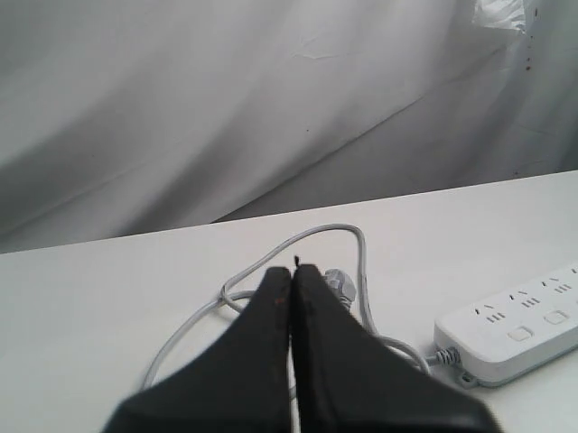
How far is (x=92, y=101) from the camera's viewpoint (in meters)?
0.798

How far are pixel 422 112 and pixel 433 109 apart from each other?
2.5cm

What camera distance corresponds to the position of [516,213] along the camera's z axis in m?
0.631

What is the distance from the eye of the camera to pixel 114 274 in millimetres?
595

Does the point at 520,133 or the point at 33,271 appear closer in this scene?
the point at 33,271

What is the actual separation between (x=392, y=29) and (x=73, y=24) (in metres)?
0.576

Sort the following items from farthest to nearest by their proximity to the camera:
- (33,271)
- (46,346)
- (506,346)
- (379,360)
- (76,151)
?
(76,151), (33,271), (46,346), (506,346), (379,360)

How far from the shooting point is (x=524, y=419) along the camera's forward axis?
1.067ft

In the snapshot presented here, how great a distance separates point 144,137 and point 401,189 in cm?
56.6

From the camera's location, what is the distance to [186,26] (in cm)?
79.1

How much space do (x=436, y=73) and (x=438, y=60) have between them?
25mm

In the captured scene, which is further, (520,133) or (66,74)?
(520,133)

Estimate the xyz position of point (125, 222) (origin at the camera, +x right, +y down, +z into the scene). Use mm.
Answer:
(-321, 51, 888)

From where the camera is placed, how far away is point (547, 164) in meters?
1.078

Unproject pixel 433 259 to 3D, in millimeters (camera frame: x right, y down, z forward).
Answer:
(178, 76, 541)

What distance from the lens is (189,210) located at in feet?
2.996

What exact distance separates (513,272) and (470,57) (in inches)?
22.98

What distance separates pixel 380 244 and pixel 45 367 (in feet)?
1.322

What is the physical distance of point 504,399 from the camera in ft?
1.128

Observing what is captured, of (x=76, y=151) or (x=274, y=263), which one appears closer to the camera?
(x=274, y=263)

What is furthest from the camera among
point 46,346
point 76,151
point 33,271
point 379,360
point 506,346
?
point 76,151

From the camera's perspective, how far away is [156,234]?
2.276 feet

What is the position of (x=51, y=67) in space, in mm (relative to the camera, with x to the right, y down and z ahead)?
(-401, -221, 766)
